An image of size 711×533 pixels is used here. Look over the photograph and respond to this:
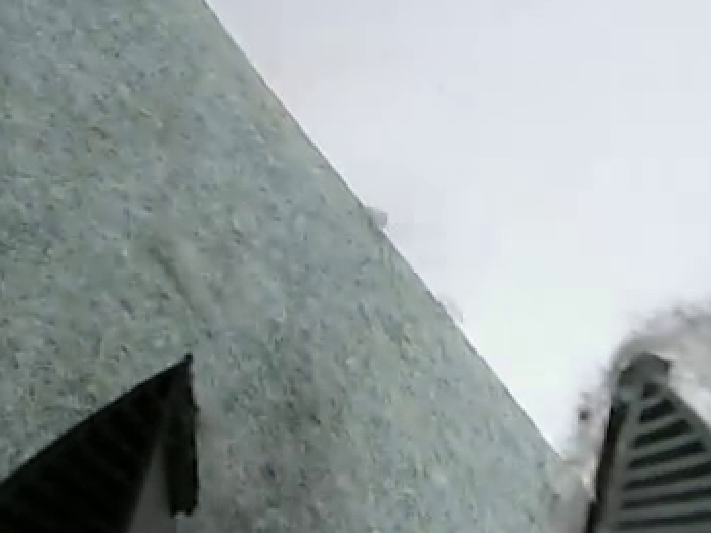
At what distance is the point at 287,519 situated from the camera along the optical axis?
0.30 meters

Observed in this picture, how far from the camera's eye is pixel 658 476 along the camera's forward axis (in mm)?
107

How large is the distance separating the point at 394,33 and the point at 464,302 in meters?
0.14

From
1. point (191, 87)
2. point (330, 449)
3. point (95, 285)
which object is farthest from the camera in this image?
point (191, 87)

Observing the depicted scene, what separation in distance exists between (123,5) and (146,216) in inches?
4.68

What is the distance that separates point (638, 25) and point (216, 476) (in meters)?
0.28

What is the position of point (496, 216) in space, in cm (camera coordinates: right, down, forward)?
(6.9, -2.5, 46.7)

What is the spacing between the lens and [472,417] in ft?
1.46

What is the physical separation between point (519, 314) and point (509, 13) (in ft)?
0.49

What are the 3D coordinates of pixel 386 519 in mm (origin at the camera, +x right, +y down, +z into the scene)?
(11, 92, 342)

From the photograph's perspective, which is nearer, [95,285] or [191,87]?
[95,285]

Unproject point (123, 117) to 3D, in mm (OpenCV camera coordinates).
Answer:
(-88, -57, 344)

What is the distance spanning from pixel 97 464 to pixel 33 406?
0.14 m

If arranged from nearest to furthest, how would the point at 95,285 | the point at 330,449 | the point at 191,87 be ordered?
the point at 95,285 → the point at 330,449 → the point at 191,87

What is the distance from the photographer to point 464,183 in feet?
1.53

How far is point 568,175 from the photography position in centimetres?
45.3

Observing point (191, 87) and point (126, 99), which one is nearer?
point (126, 99)

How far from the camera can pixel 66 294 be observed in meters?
0.27

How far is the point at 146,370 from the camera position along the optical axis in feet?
0.92

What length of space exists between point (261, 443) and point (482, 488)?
145 millimetres

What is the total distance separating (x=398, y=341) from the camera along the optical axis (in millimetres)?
428

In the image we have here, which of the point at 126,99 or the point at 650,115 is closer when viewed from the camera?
the point at 126,99

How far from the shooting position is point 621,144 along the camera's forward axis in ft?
1.45
